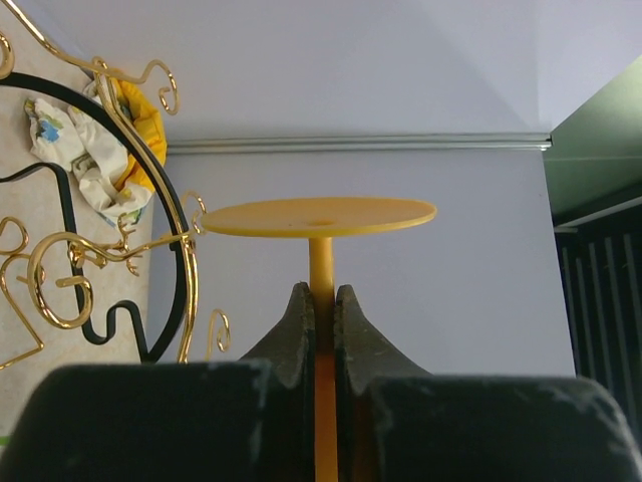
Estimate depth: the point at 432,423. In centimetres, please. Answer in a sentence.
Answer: The point at 432,423 has a depth from the camera of 3.1 cm.
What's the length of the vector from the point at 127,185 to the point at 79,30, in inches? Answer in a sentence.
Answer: A straight line from the point at 127,185 to the point at 79,30 would be 9.3 in long.
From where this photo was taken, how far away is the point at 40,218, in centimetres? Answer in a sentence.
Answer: Relative to the camera, the point at 40,218 sits at a depth of 53.3 cm.
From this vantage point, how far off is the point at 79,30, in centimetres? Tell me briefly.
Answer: The depth of the point at 79,30 is 58.2 cm.
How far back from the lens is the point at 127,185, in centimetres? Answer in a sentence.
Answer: The point at 127,185 has a depth from the camera of 65.2 cm.
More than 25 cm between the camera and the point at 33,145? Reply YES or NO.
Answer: YES
